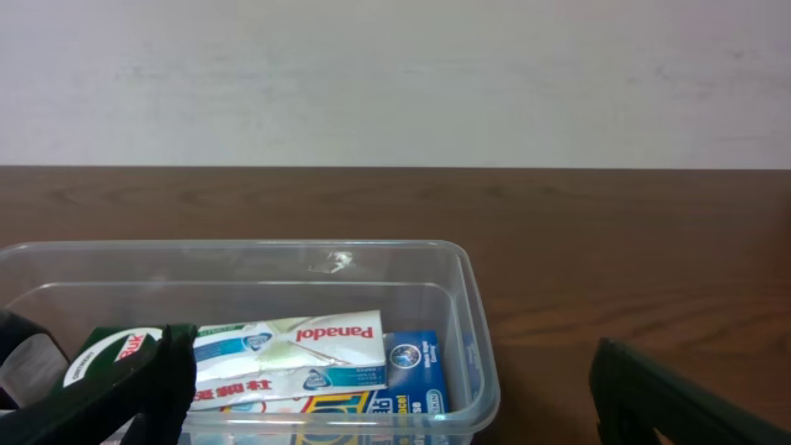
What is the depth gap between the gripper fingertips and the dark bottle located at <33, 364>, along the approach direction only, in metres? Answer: 0.109
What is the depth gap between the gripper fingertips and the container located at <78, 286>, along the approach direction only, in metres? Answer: 0.166
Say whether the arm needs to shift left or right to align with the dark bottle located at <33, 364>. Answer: left
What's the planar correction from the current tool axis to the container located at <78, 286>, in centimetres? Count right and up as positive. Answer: -22.6, -9.0
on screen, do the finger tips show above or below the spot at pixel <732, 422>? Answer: above
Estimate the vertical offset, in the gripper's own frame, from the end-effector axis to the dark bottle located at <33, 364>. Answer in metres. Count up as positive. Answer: -0.107
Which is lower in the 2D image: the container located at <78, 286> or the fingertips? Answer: the fingertips
